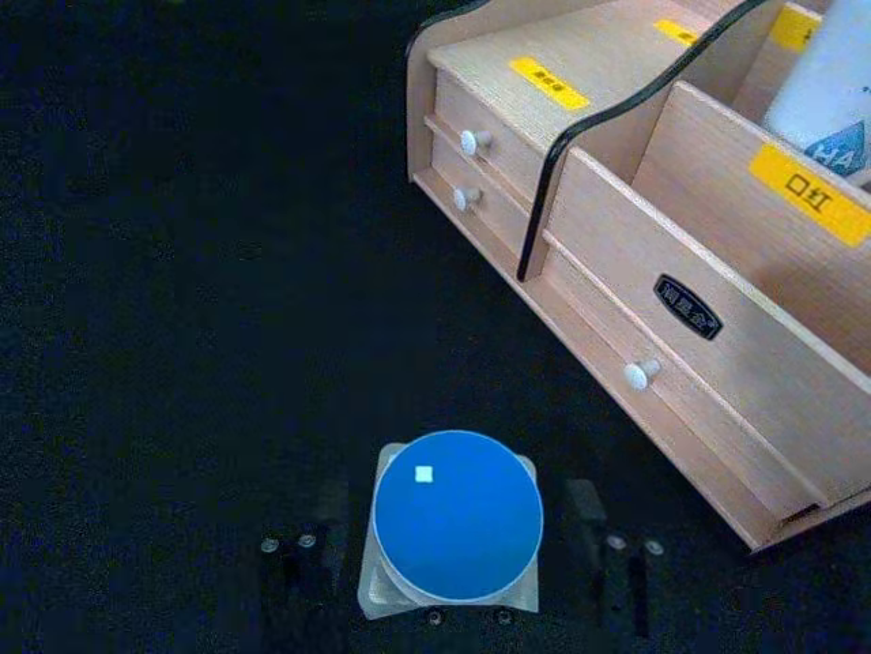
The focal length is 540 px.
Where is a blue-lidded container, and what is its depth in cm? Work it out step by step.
Position in the image: (456, 514)
Endpoints: (369, 525), (543, 525)
Apparent span = 543 - 369 = 174 px
Physical span ≈ 5.4 cm
Distance = focal length * physical span / apparent span = 540 * 5.4 / 174 = 16.8 cm
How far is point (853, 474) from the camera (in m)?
0.172
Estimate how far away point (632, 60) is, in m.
0.285
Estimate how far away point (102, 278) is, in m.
0.286
